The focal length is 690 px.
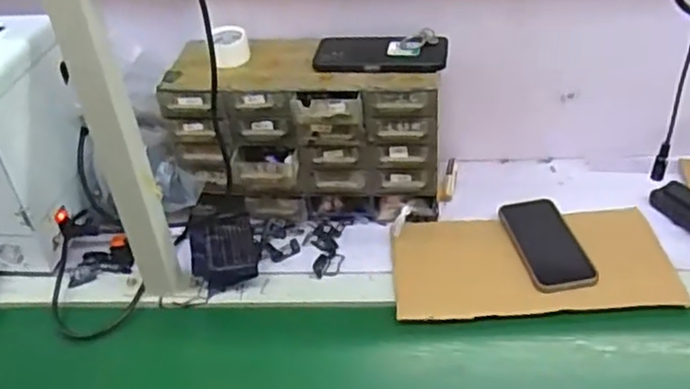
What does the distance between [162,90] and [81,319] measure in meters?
0.303

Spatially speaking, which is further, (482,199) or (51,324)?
(482,199)

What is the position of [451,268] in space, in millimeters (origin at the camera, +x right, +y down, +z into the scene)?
(132, 93, 856)

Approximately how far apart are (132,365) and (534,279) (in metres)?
0.499

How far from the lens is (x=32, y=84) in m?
0.850

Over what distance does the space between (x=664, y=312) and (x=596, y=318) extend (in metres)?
0.081

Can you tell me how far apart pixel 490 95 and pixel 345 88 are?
0.956 feet

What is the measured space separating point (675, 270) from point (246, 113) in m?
0.563

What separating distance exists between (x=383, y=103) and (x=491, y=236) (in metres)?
0.231

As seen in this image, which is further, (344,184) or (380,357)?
(344,184)

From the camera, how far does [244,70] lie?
890 millimetres

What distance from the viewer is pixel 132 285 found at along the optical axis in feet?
2.893

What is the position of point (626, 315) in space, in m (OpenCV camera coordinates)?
(0.327, 0.140, 0.794)

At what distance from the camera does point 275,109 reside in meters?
0.838

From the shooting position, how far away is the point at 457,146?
3.519 feet

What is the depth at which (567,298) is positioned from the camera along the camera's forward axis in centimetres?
81.1

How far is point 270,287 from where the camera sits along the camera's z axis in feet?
2.851

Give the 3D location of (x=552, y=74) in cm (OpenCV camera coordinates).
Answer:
(29.8, -17.2, 98.5)

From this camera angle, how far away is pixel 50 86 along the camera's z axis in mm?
889

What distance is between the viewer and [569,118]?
1011 millimetres

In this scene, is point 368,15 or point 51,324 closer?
point 51,324
